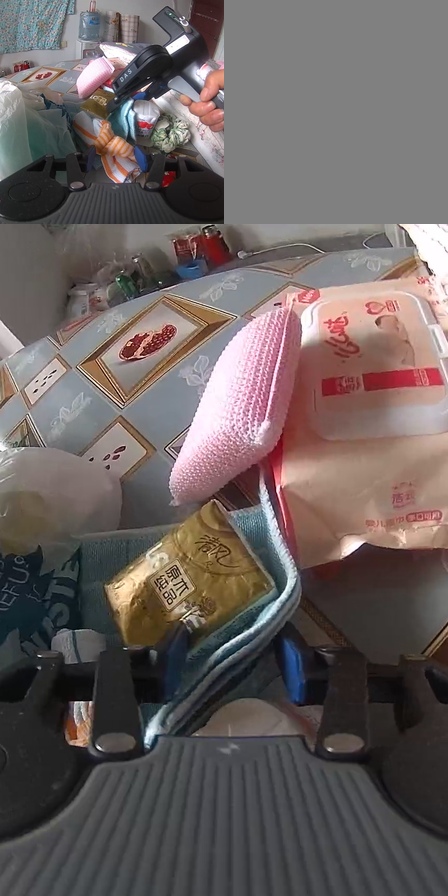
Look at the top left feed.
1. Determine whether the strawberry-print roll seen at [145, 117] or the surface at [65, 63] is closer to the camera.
strawberry-print roll seen at [145, 117]
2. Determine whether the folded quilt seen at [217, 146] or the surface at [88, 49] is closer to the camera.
folded quilt seen at [217, 146]
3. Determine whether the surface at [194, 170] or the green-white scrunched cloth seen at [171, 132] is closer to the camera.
surface at [194, 170]
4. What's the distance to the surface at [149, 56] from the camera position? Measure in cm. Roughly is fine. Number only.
13
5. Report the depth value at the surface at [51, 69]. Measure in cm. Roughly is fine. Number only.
45
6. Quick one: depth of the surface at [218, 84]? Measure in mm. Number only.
107
